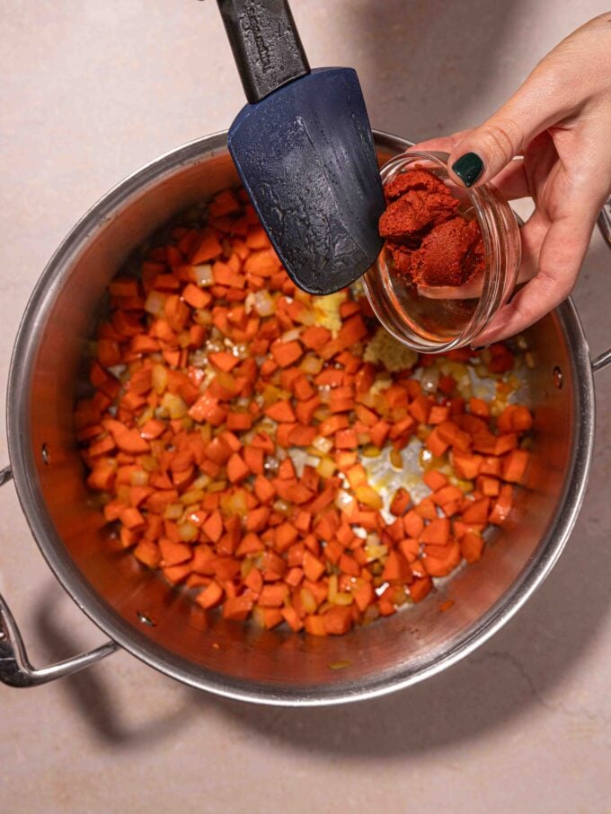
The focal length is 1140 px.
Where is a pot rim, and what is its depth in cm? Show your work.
Location: (110, 615)
Endpoints: (11, 368), (536, 588)
Apparent size = √((536 − 11)² + (588 − 368)²) = 569 px
Actual size ≈ 23.8 cm
Depth = focal length × actual size / apparent size = 1140 × 23.8 / 569 = 47.7 cm
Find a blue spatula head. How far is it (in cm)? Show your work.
Location: (314, 176)
Endpoints: (296, 79), (333, 291)
Apparent size = √((333 − 296)² + (291 − 79)²) = 215 px
Actual size ≈ 8.2 cm
Depth = focal length × actual size / apparent size = 1140 × 8.2 / 215 = 43.5 cm
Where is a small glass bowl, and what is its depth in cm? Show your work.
Location: (448, 303)
Endpoints: (421, 352), (477, 187)
Apparent size = √((477 − 421)² + (352 − 187)²) = 174 px
Actual size ≈ 7.0 cm
Depth = focal length × actual size / apparent size = 1140 × 7.0 / 174 = 45.9 cm
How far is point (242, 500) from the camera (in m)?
0.55
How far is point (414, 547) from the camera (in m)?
0.55
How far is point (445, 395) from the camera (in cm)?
55.6
